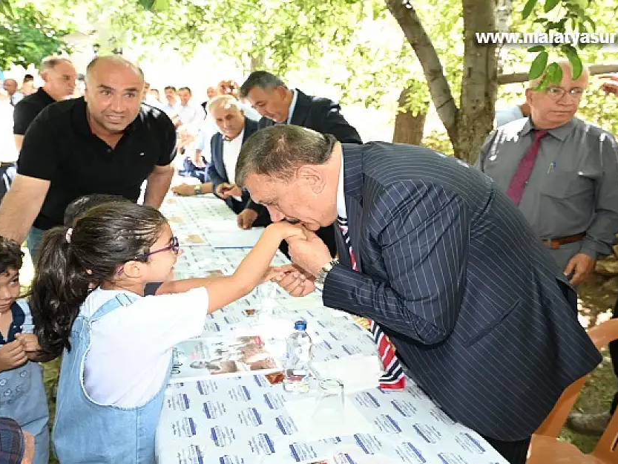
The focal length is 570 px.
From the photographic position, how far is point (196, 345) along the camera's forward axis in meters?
2.01

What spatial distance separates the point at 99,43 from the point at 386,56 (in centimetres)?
1174

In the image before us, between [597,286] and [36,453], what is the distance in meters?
5.49

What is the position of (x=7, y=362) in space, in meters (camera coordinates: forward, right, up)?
(1.82, -0.96, -0.42)

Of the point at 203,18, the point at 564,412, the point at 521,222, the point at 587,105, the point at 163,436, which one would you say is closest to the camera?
the point at 163,436

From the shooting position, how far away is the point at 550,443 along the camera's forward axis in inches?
80.1

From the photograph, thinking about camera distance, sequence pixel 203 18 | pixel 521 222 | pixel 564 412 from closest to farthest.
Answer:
1. pixel 521 222
2. pixel 564 412
3. pixel 203 18

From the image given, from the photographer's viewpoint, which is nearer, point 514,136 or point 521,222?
point 521,222

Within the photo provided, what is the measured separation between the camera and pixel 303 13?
526cm

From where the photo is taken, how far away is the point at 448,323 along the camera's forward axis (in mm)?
1502

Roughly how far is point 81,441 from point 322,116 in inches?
117

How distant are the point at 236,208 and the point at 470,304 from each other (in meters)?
3.19

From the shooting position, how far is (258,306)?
2.44 meters

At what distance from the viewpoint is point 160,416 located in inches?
61.2

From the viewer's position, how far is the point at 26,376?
6.82 feet

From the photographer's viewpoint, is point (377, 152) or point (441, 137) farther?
point (441, 137)

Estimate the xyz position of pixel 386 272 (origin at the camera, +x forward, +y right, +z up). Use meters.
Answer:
(1.60, 0.22, -0.11)

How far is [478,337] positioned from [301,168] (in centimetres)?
68

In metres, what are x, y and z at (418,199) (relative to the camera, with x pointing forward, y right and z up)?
(1.48, 0.28, 0.08)

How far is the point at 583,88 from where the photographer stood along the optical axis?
10.1ft

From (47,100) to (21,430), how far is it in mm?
4569

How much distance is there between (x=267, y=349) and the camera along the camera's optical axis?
199 centimetres
